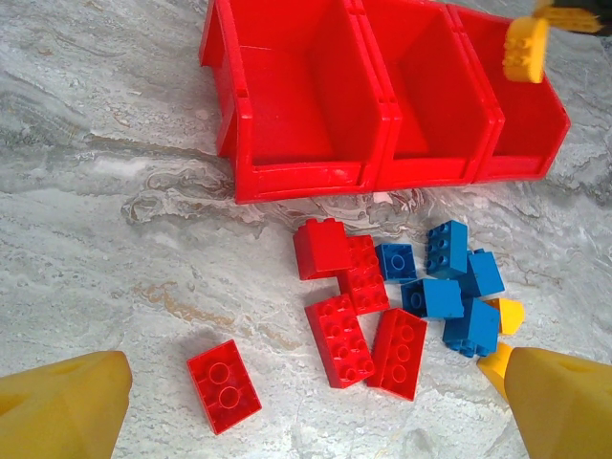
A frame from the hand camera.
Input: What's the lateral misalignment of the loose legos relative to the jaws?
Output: 0.7 in right
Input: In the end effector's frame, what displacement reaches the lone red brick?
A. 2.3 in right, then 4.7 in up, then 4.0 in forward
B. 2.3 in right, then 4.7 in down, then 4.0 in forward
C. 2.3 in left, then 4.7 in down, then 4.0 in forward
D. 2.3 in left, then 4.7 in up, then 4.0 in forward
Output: C
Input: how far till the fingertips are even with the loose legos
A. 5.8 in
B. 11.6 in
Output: A
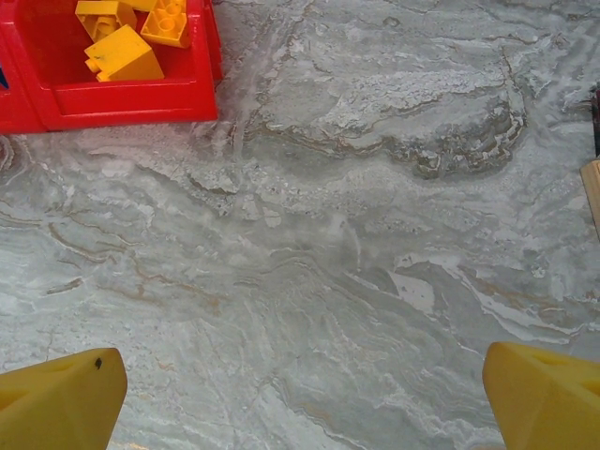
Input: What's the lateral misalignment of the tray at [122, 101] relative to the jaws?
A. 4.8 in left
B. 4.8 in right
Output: A
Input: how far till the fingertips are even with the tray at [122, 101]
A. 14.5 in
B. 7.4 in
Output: B
